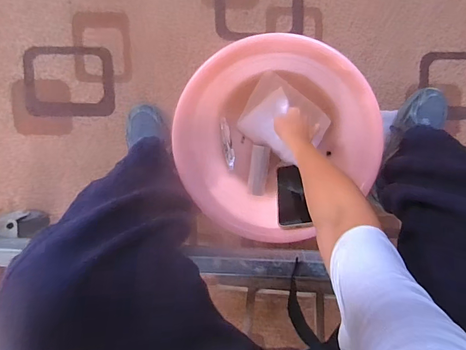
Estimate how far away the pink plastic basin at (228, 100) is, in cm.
66.9
